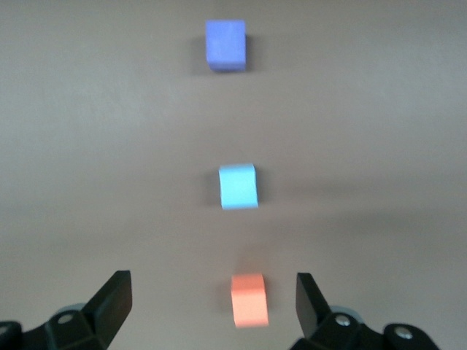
Relative to the TCP, is the orange block at [249, 291] off to the right? (yes/no)

Yes.

Relative to the TCP, is the sky-blue block at [238, 195] off to the right? (yes/no)

Yes.

I need the approach-axis distance from the fingertips to the orange block at [249, 291]. No need to be exact.

32 centimeters.

What planar nudge makes the fingers point straight at the blue block at [226, 34]? No need to be exact.

0 centimeters right, 24 centimeters up.

Along the gripper's pointing direction, how far is the fingertip plane from the sky-blue block at [238, 195]? No need to be exact.

31 centimeters.

From the fingertips, how far forward (along the gripper axis) is the blue block at [226, 34]? No need to be exact.

30 centimeters.

